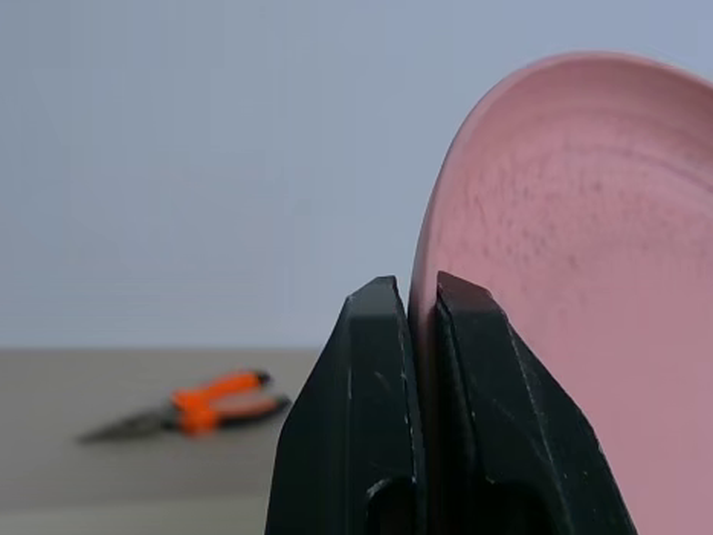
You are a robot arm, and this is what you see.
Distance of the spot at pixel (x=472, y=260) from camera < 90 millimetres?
No

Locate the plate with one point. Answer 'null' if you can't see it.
(x=661, y=333)

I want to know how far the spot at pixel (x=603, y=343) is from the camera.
139 millimetres

